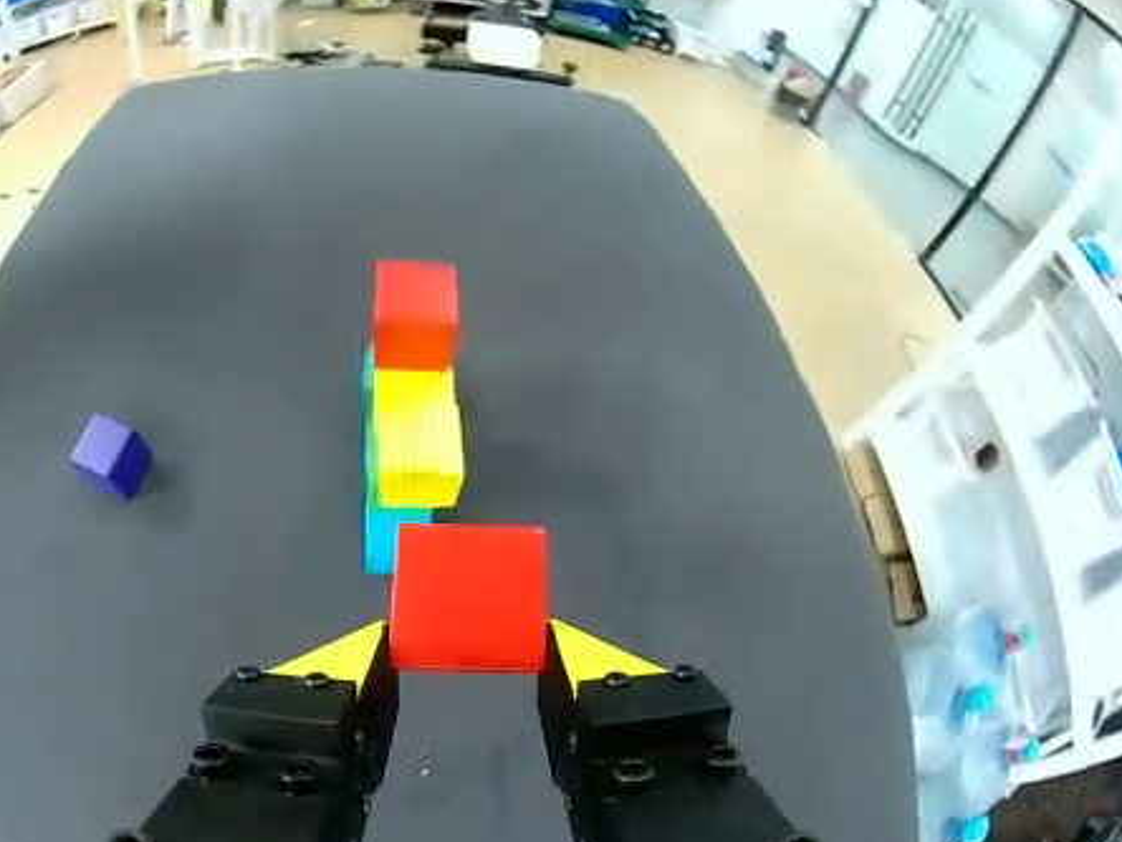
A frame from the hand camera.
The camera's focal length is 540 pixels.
wondering how long the yellow cube located at (x=415, y=426) is
1: 0.034 m
2: 0.051 m
Answer:
2: 0.051 m
What's the red cube located at (x=473, y=580)'s width?
1: 0.029 m
2: 0.083 m
3: 0.049 m
Answer:
1: 0.029 m
Tell me how wide the yellow cube located at (x=415, y=426) is.
1: 0.032 m
2: 0.064 m
Answer:
1: 0.032 m
